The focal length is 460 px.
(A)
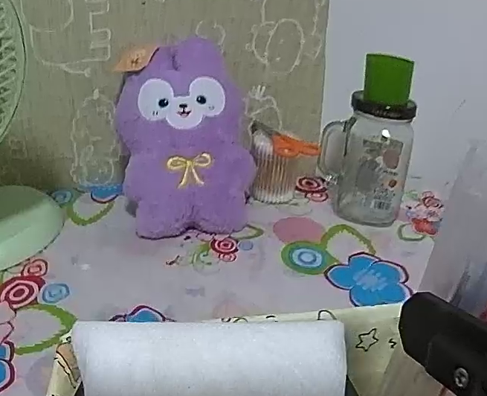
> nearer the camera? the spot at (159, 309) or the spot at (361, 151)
spot at (159, 309)
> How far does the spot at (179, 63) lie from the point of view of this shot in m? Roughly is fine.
0.49
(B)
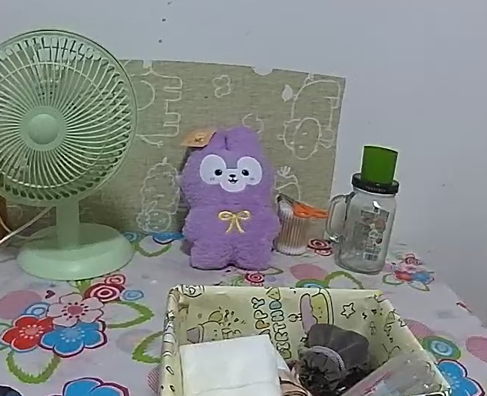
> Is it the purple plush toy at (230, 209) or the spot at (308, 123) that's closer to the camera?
purple plush toy at (230, 209)
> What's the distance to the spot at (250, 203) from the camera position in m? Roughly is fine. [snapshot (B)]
0.65
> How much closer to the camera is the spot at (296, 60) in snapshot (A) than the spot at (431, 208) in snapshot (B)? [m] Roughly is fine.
0.27
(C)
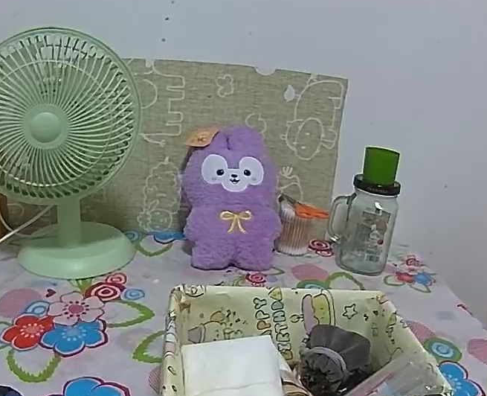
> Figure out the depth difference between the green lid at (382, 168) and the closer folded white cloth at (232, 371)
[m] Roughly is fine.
0.34
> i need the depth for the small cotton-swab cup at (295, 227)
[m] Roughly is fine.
0.71
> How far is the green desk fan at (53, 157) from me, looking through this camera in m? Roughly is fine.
0.49
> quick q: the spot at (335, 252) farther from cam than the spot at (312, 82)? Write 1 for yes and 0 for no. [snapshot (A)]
0
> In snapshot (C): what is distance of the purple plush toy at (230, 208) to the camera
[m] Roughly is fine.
0.64
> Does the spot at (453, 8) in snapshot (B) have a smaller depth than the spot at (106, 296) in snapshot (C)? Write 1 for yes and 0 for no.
0
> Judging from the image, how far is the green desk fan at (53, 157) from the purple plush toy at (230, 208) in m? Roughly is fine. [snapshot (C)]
0.26
